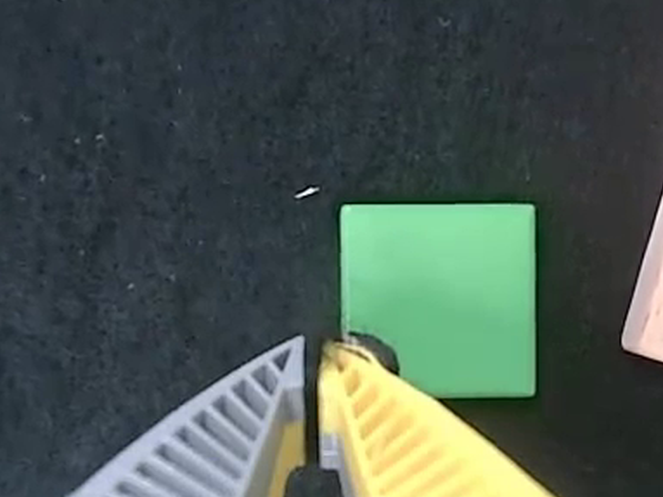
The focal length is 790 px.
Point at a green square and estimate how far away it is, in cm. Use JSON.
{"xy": [438, 295], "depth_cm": 14.1}
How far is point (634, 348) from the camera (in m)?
0.15
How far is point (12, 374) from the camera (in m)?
0.15
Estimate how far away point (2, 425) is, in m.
0.15
